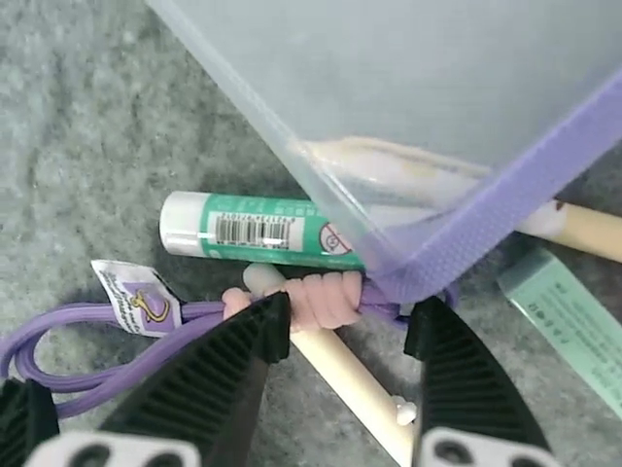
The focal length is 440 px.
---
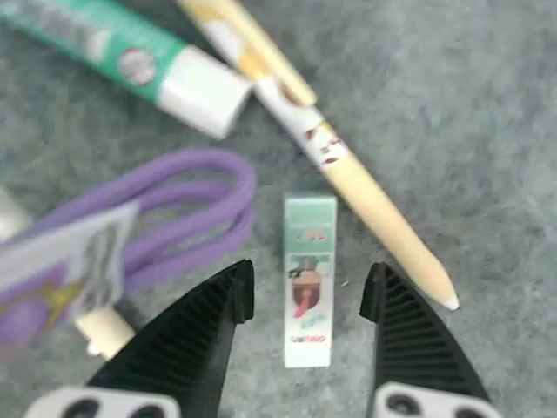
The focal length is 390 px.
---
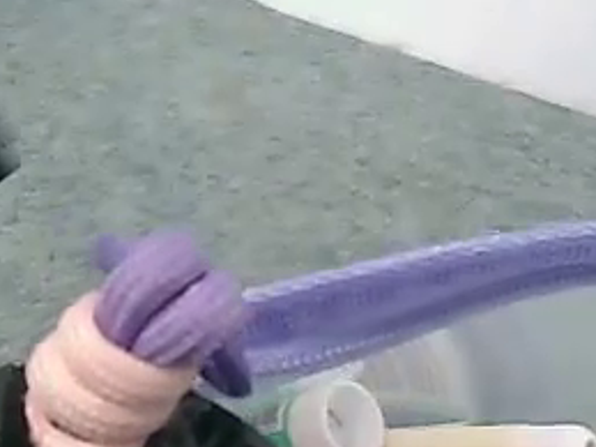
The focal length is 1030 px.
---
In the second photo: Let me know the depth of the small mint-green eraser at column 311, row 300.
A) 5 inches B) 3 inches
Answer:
A) 5 inches
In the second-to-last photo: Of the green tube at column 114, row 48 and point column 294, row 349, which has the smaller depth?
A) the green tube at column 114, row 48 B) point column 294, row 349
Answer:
A) the green tube at column 114, row 48
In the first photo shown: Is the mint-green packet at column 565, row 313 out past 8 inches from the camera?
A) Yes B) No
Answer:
B) No
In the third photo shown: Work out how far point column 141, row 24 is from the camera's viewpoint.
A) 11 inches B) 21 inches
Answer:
B) 21 inches
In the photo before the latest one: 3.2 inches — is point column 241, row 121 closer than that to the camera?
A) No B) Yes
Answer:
A) No
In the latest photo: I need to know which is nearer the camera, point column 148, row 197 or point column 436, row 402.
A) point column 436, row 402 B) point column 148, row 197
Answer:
A) point column 436, row 402
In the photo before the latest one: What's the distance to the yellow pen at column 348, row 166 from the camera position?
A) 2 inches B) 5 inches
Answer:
B) 5 inches
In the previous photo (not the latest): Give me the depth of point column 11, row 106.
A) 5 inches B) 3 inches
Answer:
A) 5 inches
